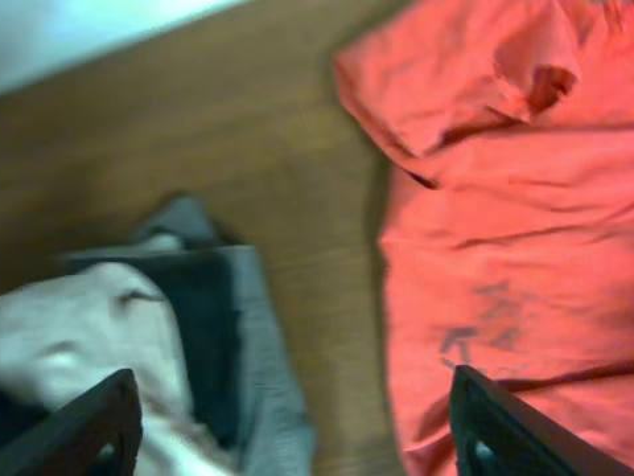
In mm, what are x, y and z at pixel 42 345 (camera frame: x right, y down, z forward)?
(-161, 63, 242)

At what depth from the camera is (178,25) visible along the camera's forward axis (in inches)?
15.16

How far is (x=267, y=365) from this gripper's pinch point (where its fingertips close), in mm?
229

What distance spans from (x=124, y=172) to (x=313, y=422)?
275mm

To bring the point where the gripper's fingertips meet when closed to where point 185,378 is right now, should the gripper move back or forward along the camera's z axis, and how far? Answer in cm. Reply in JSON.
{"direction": "forward", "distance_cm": 18.5}

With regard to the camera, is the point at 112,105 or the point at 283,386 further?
the point at 112,105

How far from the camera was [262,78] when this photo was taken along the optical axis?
368 millimetres

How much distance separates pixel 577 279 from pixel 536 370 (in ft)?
0.235

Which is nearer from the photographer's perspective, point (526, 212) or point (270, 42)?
point (526, 212)

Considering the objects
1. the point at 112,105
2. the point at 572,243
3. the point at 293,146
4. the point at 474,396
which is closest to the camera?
the point at 474,396

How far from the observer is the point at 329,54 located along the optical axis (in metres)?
0.358

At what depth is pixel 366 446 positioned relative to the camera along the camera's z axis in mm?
334

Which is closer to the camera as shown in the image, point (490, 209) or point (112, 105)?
point (490, 209)

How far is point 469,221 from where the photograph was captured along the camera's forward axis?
0.328m

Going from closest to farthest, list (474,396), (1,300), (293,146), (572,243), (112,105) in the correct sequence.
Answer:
(474,396) < (1,300) < (572,243) < (293,146) < (112,105)

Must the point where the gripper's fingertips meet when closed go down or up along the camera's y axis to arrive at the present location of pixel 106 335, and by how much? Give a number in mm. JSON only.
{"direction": "down", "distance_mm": 21}

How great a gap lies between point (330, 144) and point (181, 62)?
0.527 ft

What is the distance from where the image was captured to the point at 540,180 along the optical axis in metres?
0.322

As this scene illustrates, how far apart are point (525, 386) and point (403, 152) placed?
0.637 feet

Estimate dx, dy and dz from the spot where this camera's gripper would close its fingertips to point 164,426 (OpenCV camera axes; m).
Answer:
(-0.082, 0.074, 0.146)

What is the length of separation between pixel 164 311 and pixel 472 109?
26.7cm

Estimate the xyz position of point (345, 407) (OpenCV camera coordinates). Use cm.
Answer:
(2.2, 13.4, 33.9)

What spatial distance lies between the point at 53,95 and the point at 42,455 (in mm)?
446

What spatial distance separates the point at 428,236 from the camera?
33.3cm

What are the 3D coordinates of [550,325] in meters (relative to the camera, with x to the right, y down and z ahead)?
(0.167, 0.063, 0.314)

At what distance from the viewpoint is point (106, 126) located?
0.394 m

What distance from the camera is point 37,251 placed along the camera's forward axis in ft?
1.313
